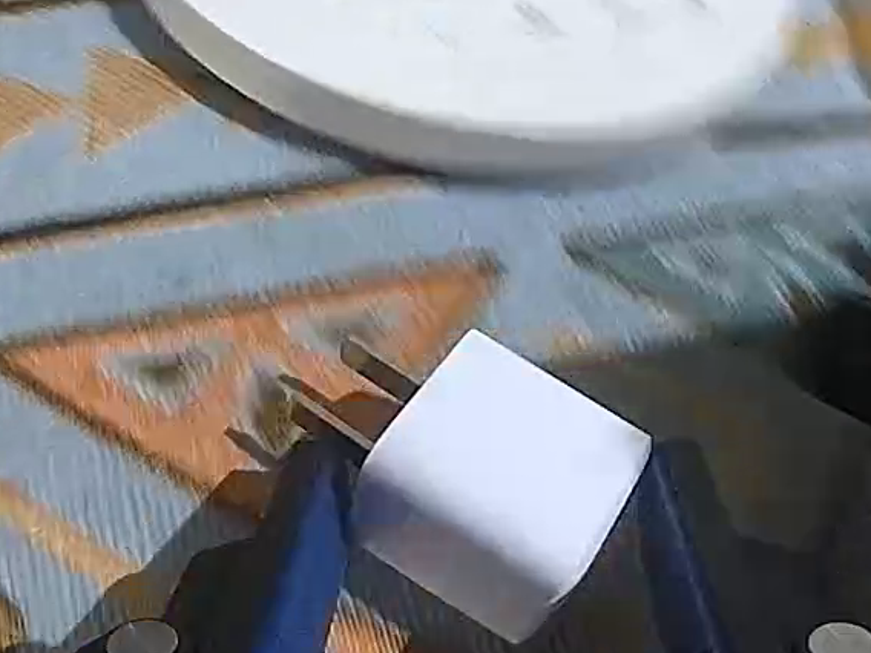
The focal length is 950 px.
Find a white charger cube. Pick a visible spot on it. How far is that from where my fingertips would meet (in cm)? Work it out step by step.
Where the fingertips would meet: pixel (483, 471), depth ~ 13.1 cm
White charger cube: pixel (493, 489), depth ~ 10.7 cm
Ahead = object depth - fingertip depth = 10.7 - 13.1 = -2.4 cm
Right of the fingertips ~ 0.1 cm
Down from the fingertips ~ -0.4 cm
Distance = sqrt(ahead**2 + right**2 + down**2) = sqrt((-2.4)**2 + 0.1**2 + (-0.4)**2) = 2.4 cm
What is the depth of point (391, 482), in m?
0.109
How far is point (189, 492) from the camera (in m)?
0.126
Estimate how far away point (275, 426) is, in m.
0.136
